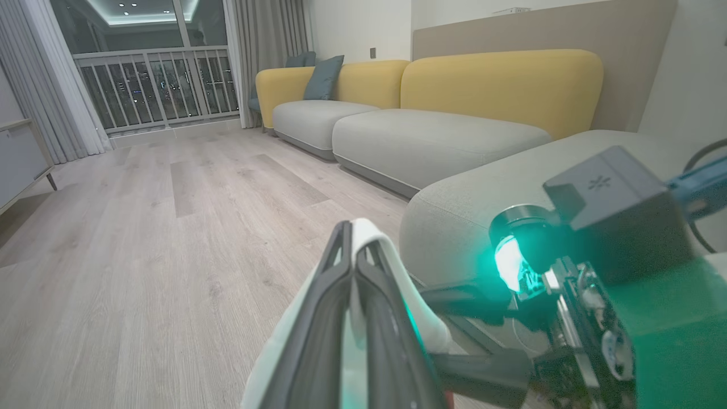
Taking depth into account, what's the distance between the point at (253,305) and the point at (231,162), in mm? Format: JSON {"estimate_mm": 1792}
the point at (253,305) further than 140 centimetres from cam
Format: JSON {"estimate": false}
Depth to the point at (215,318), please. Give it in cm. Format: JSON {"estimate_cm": 82.5}
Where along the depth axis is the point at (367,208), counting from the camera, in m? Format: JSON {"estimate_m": 1.416}
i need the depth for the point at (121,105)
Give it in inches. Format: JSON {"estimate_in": 130.3}
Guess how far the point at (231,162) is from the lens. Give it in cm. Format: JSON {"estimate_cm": 235.9}
